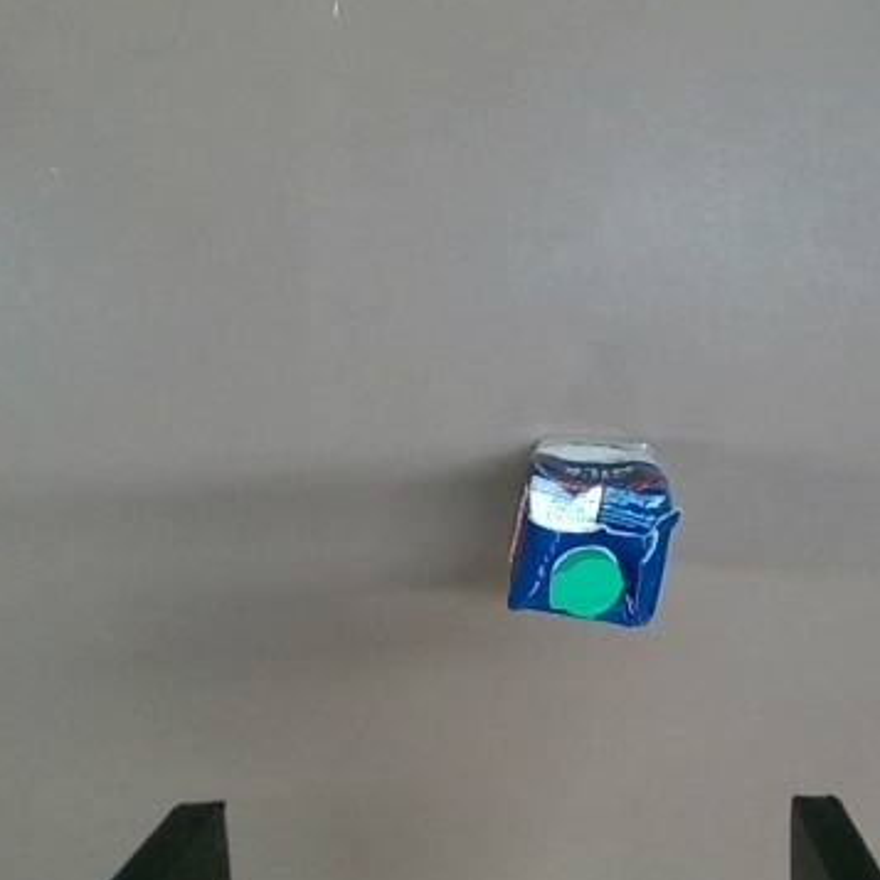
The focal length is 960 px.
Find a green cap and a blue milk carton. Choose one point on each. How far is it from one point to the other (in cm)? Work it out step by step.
Green cap: pixel (585, 575), depth ≈ 43.2 cm
Blue milk carton: pixel (597, 511), depth ≈ 43.1 cm
Offset across the image ≈ 3.0 cm
Depth offset = 43.2 - 43.1 = 0.1 cm
Straight-line distance = √(offset across the image² + depth offset²) = √(3.0² + 0.1²) = 3.0 cm
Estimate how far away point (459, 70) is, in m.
0.593
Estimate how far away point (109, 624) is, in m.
0.641
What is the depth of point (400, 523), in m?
0.635
